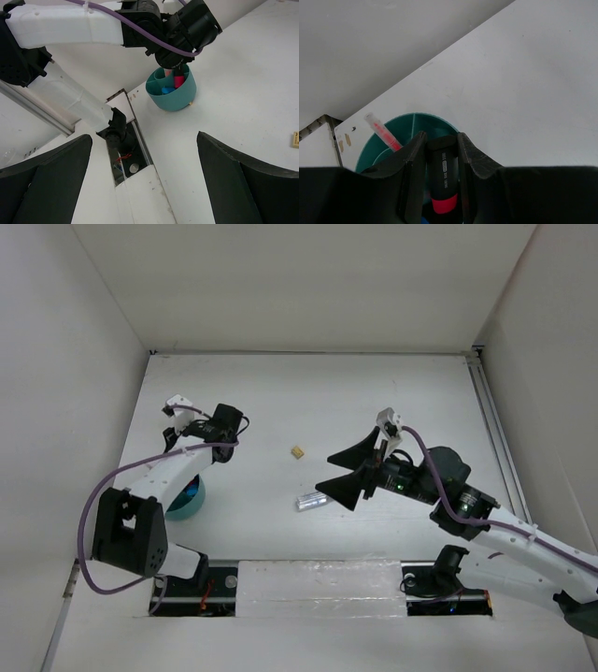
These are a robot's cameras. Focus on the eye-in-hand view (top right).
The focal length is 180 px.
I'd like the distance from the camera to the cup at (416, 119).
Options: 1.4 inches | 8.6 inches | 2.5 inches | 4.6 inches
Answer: 8.6 inches
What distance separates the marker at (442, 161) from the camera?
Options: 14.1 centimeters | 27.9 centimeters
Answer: 14.1 centimeters
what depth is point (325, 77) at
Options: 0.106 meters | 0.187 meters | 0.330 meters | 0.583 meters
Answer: 0.330 meters
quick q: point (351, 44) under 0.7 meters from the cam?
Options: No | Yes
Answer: Yes
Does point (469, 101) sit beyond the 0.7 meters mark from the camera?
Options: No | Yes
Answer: No
